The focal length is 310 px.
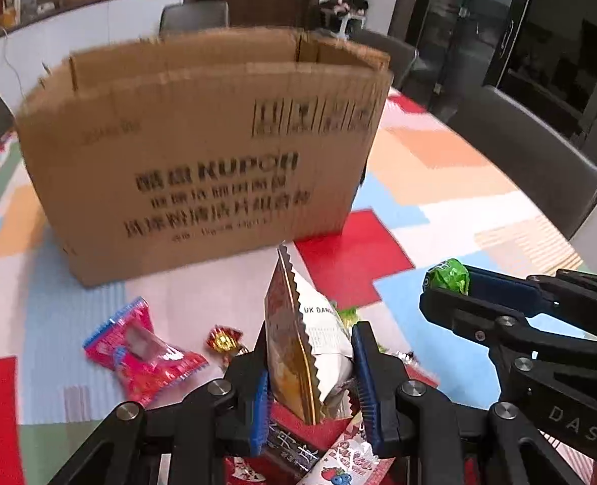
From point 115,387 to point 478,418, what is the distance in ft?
0.653

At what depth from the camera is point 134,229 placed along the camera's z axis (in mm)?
184

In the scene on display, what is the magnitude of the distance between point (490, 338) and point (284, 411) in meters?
0.125

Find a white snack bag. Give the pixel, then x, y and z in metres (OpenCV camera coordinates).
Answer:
(307, 338), at (0.003, 0.028, 0.089)

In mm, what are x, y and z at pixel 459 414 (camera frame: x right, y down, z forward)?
(44, 47, 67)

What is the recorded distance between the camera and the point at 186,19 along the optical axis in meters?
1.237

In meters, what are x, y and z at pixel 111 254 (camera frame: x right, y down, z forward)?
(-0.132, 0.007, 0.189)

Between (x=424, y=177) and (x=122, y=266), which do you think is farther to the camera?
(x=424, y=177)

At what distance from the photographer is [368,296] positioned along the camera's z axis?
23.8 cm

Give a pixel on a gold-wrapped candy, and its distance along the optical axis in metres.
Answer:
(224, 340), 0.187 metres

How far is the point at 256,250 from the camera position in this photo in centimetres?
25.5

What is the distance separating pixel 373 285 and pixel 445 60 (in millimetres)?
1743

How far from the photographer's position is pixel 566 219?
407 mm

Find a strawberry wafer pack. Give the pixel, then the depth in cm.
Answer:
(335, 484), 12.0 cm

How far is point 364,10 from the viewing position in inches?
67.57

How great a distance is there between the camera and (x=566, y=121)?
1895mm

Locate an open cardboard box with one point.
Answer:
[199, 166]

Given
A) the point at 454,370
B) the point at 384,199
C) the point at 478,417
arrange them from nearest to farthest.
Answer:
the point at 478,417
the point at 454,370
the point at 384,199

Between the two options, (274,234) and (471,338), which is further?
(274,234)

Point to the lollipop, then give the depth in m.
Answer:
[448, 275], 0.143 m

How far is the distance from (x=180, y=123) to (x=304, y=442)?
18.2 cm

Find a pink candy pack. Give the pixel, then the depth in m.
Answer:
(143, 356), 0.156 m

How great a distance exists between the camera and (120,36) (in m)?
1.308
